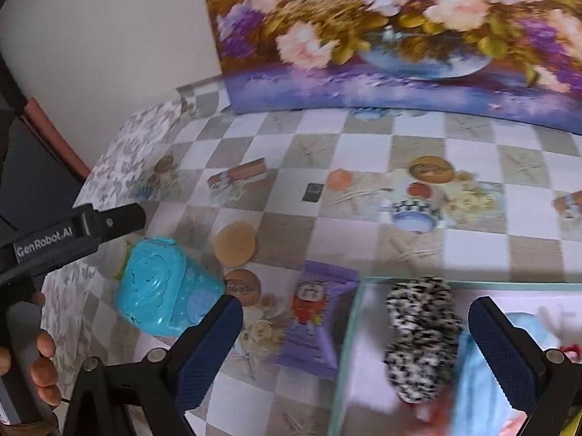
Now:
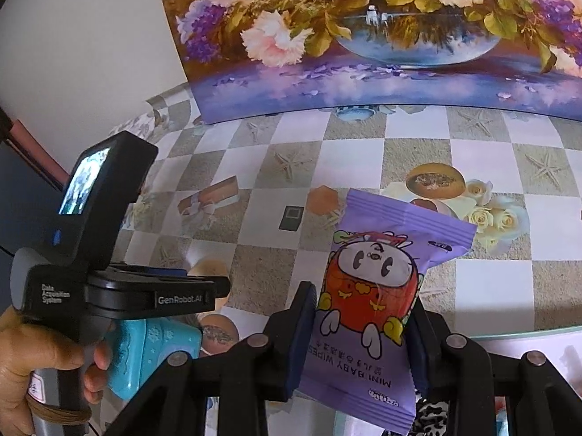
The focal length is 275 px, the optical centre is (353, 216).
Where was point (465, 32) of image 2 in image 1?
[463, 52]
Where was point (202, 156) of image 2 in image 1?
[231, 140]
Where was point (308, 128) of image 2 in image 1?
[329, 123]
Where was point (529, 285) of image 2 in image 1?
[505, 253]
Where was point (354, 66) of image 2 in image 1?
[371, 74]
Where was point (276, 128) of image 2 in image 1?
[300, 121]
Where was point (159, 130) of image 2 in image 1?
[185, 116]
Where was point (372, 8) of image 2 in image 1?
[389, 28]
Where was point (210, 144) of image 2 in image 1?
[239, 131]
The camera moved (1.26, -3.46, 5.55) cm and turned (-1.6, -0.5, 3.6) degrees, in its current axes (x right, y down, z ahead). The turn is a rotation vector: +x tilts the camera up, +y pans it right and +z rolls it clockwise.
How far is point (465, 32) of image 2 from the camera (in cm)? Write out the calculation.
Same point in image 1: (463, 52)
Lens distortion: too large to triangulate
Estimated depth ≈ 21.3 cm
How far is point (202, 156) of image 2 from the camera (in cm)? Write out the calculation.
Same point in image 1: (231, 140)
Lens distortion: too large to triangulate
Estimated depth ≈ 32.7 cm
